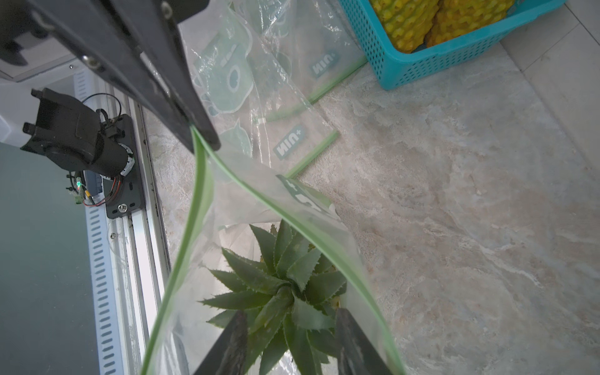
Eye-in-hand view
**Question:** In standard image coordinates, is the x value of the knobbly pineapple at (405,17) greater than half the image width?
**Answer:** yes

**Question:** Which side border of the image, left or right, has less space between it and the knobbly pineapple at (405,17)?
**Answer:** right

